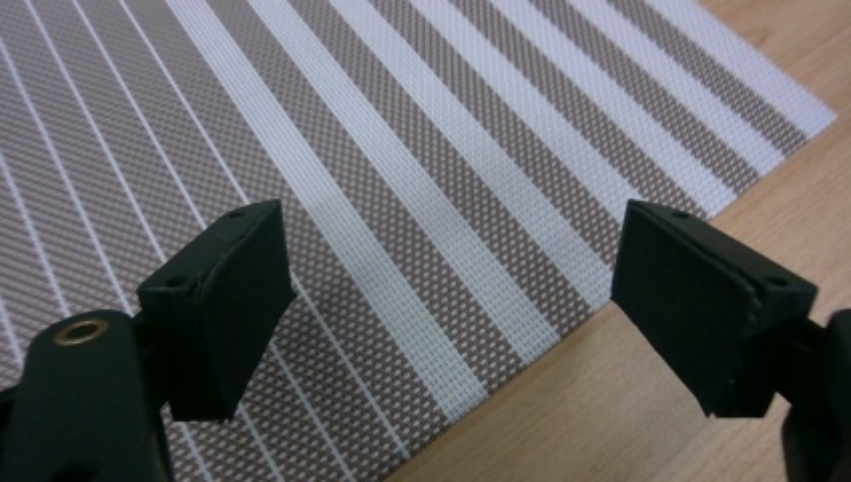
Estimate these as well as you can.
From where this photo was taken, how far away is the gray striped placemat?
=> 0.125 meters
